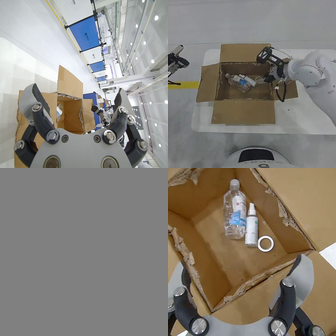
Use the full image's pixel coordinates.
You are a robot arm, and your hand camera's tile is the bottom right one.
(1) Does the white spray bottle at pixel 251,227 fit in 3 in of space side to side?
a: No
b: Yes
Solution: b
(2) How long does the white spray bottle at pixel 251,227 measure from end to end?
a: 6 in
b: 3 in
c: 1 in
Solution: a
